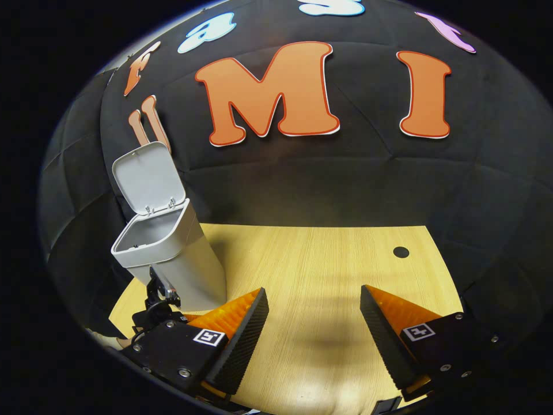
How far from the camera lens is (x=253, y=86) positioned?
405 millimetres

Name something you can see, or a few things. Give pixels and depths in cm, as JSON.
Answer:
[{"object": "bin", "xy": [179, 253], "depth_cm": 36.8}]

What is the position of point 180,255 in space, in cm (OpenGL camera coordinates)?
(-22.3, -11.7, -37.1)

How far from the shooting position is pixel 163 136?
21.48 inches

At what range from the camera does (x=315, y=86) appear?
377 mm

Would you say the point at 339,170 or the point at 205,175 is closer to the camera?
the point at 339,170

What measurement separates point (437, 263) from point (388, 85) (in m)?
0.655

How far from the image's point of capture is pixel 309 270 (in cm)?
56.0

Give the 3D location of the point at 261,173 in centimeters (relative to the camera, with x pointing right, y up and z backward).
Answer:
(-5.0, 12.7, -60.2)

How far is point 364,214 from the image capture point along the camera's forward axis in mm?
636

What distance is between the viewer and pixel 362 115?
405 mm

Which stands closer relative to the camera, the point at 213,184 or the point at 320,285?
the point at 320,285

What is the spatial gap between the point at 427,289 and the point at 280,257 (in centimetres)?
51.0

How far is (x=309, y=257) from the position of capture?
0.613 meters

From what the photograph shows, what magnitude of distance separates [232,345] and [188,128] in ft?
2.145

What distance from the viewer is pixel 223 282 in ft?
1.839

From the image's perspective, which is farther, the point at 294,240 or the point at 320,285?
the point at 294,240

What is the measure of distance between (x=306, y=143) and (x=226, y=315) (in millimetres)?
505
